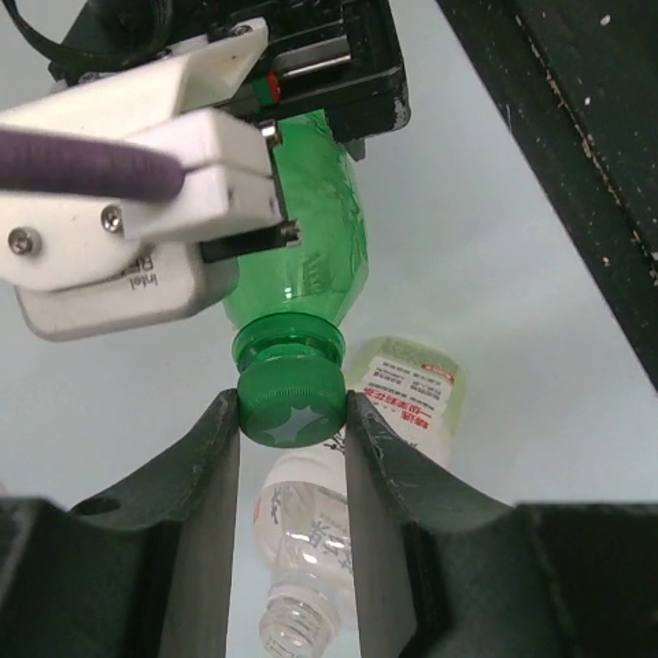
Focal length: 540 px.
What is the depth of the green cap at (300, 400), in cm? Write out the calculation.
Real size ≈ 2.7 cm
Edges: (239, 400), (344, 400)
Size in the image = 344 − 239 = 105 px
Depth = focal length × real size / size in the image = 540 × 2.7 / 105 = 13.9 cm
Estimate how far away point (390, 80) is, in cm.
13.0
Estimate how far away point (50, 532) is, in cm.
3.4
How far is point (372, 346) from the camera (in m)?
0.371
